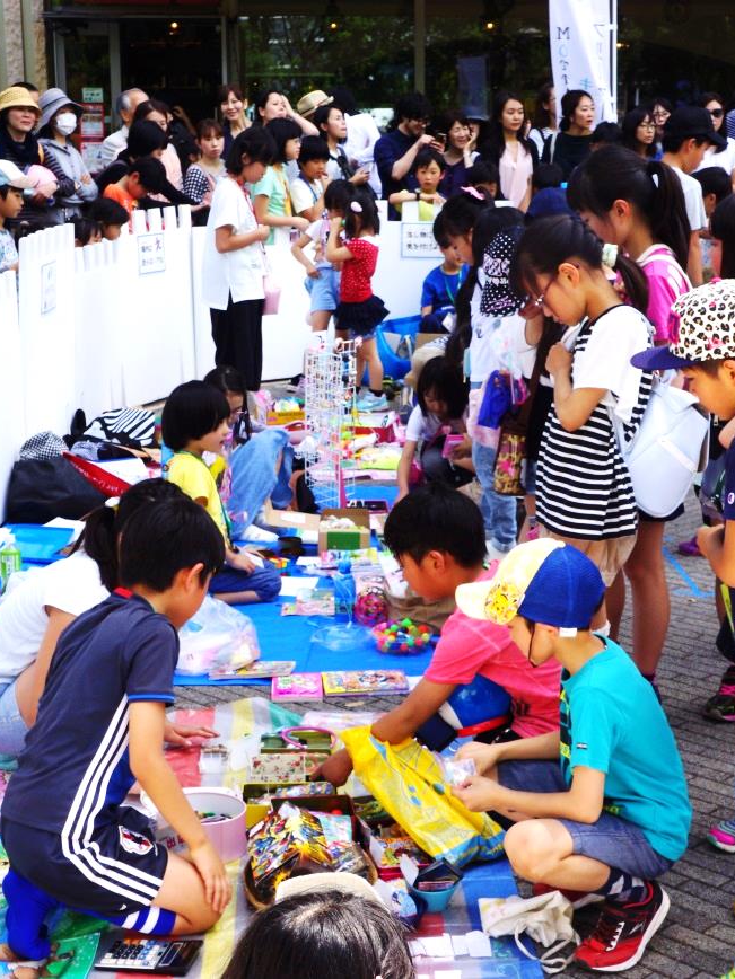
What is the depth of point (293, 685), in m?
5.52
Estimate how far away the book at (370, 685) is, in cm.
555.7
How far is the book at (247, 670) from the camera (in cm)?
574.2
